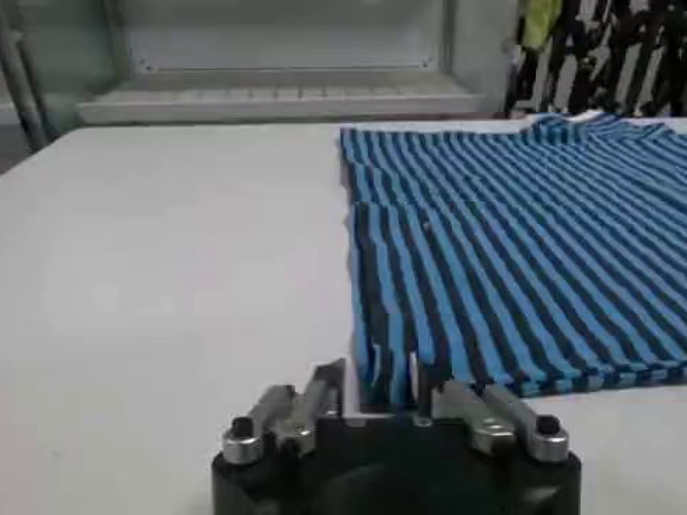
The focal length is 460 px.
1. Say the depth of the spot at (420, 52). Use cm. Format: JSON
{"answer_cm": 134.7}
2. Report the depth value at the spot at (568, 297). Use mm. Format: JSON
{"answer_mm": 283}
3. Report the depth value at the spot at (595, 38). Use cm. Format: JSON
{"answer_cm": 105.3}
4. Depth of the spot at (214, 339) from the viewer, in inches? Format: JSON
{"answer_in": 10.0}
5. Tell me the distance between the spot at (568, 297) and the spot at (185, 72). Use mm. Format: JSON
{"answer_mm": 1290}
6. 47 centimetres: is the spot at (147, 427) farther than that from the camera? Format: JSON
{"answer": false}
